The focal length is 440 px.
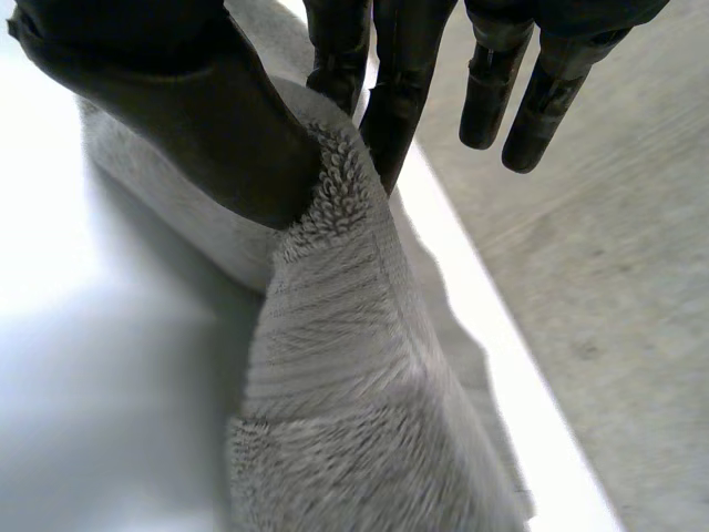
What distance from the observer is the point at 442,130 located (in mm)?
803

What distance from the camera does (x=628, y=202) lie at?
60.0 centimetres

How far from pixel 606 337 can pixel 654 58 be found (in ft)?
1.302

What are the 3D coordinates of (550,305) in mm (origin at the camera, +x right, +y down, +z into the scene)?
(295, 64, 645)

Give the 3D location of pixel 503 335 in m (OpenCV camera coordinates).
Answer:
(0.211, 0.101, 0.602)

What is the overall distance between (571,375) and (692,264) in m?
0.209

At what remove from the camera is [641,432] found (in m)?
0.553

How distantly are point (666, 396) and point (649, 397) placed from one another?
1.8 cm

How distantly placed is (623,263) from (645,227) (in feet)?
0.179

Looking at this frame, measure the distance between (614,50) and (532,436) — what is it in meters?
0.563

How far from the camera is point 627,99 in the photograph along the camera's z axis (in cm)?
62.0

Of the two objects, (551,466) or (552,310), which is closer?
(551,466)

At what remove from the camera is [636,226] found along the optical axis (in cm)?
59.0

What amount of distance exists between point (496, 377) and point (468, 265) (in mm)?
193

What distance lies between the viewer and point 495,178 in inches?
28.59

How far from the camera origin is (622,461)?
0.561m

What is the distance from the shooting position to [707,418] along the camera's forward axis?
517mm

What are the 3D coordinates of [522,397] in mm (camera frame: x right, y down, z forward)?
(209, 164, 529)

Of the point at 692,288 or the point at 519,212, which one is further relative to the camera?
the point at 519,212

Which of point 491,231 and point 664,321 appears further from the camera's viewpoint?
point 491,231

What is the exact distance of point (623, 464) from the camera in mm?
560
